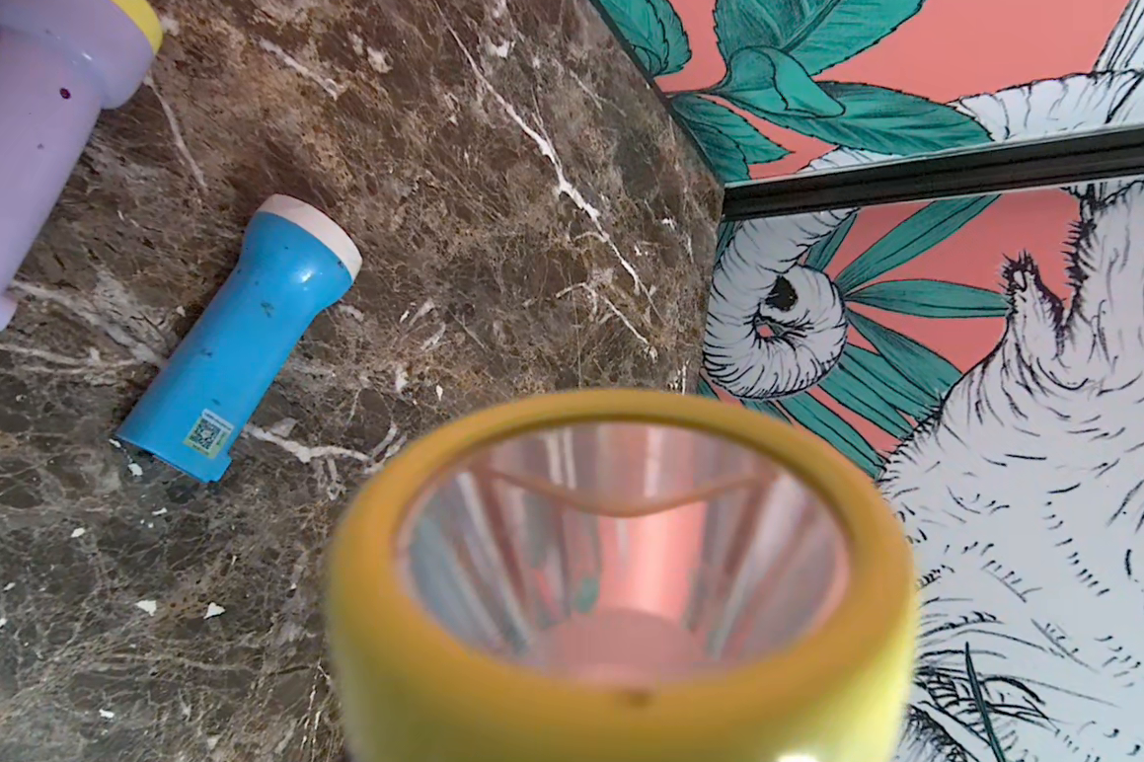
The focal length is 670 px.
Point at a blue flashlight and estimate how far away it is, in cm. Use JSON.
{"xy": [297, 266], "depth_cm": 28.6}
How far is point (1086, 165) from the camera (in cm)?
65.1
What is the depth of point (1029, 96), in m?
0.617
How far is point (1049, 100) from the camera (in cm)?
61.6
